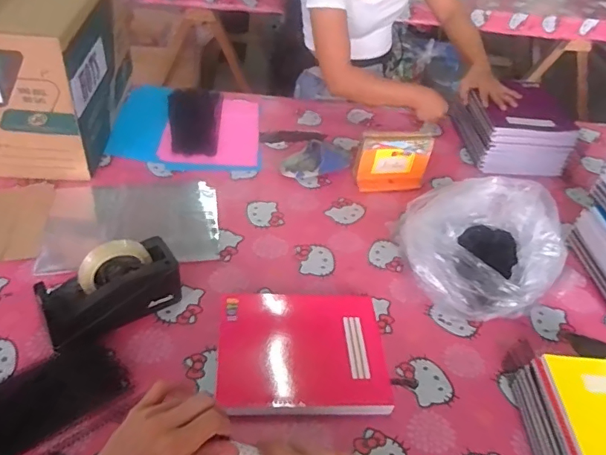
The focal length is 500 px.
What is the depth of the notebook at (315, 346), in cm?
75.8
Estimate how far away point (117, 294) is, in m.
0.707
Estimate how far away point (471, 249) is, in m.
0.818
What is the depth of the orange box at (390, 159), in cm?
108.2
